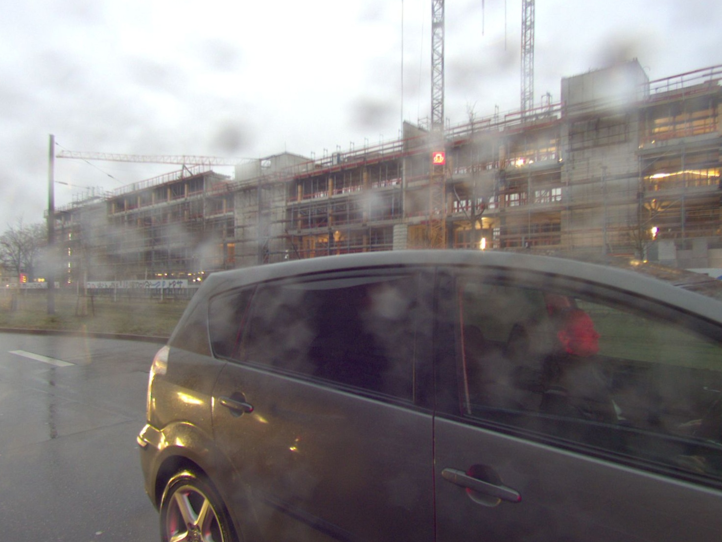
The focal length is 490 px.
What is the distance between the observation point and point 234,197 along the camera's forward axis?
72.4 m

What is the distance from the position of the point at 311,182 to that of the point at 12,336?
173ft

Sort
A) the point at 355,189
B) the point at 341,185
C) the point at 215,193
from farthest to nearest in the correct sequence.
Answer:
the point at 215,193 > the point at 341,185 > the point at 355,189

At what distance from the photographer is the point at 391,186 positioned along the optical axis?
54758 mm

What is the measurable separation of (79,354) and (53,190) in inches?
804

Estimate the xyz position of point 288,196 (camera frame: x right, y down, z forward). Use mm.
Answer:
(-9956, -9836, 65783)

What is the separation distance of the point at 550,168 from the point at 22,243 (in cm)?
4135

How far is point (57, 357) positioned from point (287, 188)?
57.8m

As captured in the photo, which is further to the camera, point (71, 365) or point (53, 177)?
point (53, 177)

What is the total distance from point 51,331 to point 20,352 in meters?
3.98

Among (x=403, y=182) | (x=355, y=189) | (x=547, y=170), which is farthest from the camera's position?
(x=355, y=189)

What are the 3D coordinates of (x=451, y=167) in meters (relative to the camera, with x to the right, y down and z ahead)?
(1.95, -2.20, 10.89)

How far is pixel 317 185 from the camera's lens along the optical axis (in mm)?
66011

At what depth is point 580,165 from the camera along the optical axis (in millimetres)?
43237

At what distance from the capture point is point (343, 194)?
2335 inches

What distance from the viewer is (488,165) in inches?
404

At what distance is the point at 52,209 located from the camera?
2597 cm

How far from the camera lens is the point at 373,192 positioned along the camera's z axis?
5651 cm

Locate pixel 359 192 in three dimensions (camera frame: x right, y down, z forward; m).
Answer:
(-0.35, -9.86, 63.88)

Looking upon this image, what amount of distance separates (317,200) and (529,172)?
26.3 metres

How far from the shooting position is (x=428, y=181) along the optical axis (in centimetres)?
5205

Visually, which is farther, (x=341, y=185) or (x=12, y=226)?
(x=341, y=185)

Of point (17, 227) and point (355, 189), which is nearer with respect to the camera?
point (17, 227)
